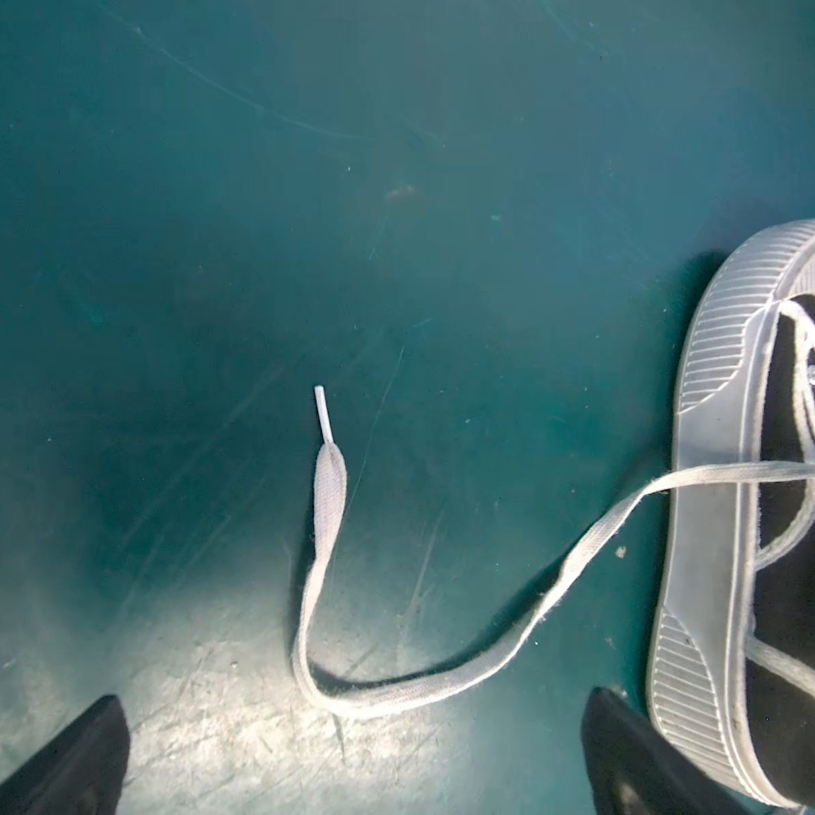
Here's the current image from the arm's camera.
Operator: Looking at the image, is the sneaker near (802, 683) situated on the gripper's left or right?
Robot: Going by the photo, right.
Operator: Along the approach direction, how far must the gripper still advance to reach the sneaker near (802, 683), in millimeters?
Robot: Approx. 46 millimeters.
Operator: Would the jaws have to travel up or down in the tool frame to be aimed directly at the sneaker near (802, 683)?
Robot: The gripper should go down.
